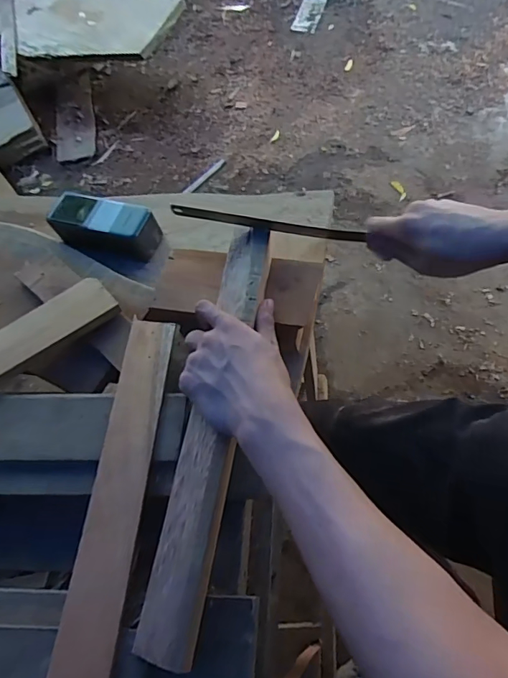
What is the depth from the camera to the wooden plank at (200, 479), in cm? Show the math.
Edges: (264, 232), (160, 668)
Actual size parallel to the image plane ≈ 41.5 cm
Size in the image = sqrt((264 - 160)^2 + (668 - 232)^2) = 448 px
Focal length ≈ 450 px
Distance from the camera = focal length * actual size / size in the image = 450 * 41.5 / 448 = 41.7 cm
